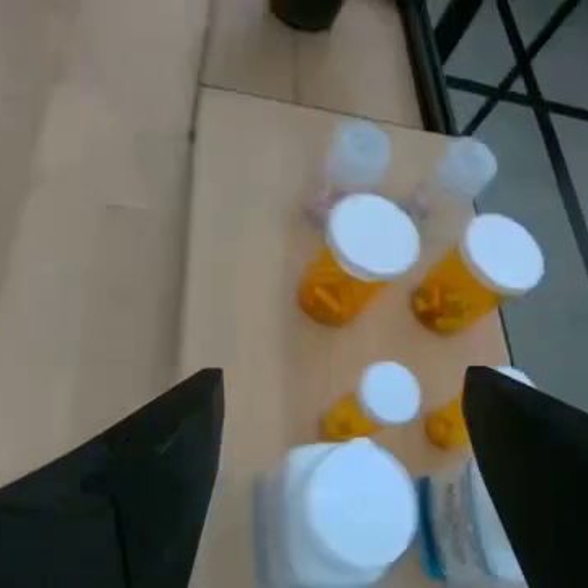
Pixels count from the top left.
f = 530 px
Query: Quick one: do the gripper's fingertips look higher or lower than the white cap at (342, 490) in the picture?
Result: The gripper's fingertips are higher in the picture.
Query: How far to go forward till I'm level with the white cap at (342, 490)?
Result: Close to 0.040 m.
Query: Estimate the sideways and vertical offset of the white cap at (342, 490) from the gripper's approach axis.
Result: The gripper should go 0.006 m to the right and 0.062 m down.
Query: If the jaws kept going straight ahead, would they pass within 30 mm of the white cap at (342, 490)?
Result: no
